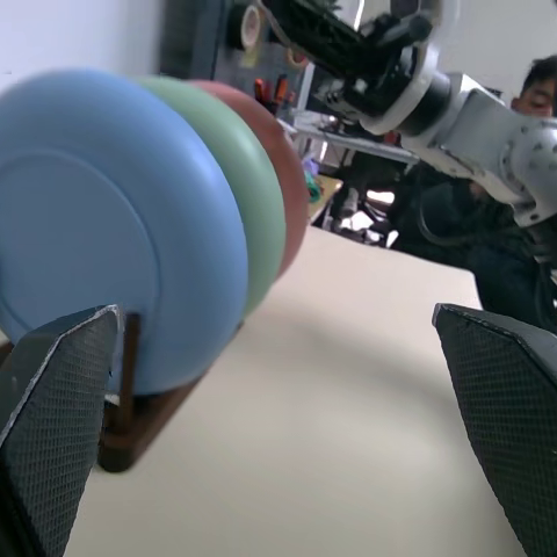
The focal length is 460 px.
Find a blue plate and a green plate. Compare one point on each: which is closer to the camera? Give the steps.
Blue plate: at (93, 200), depth ≈ 20.7 cm
Green plate: at (230, 139), depth ≈ 26.3 cm
Depths: 20.7 < 26.3
Answer: blue plate
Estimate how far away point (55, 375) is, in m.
0.070
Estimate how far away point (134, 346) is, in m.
0.227
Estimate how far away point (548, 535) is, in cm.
6.6
